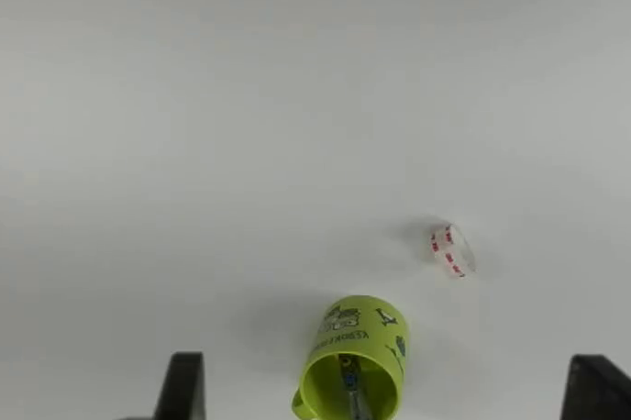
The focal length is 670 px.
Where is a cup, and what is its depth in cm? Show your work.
Location: (361, 337)
Opposite edges: (311, 349), (402, 379)
Apparent size = √((402 - 311)² + (379 - 349)²) = 96 px
True size ≈ 7.9 cm
Distance = focal length · true size / apparent size = 670 · 7.9 / 96 = 55.1 cm
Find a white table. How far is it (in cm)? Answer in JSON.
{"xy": [67, 241], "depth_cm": 68.1}
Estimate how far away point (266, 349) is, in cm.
68.5
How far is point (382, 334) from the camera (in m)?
0.58
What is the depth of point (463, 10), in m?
0.48
